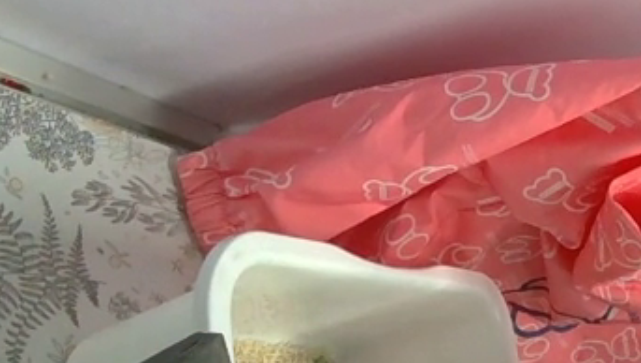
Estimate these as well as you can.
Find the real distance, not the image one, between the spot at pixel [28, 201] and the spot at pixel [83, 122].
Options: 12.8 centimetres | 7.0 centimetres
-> 7.0 centimetres
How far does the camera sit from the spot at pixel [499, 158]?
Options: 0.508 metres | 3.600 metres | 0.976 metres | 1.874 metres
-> 0.508 metres
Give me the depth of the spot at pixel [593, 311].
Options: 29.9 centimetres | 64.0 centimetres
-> 64.0 centimetres
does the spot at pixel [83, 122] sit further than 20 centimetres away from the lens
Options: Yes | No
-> Yes
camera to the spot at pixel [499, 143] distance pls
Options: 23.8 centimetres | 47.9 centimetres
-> 47.9 centimetres
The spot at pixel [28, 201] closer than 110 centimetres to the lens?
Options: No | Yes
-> Yes
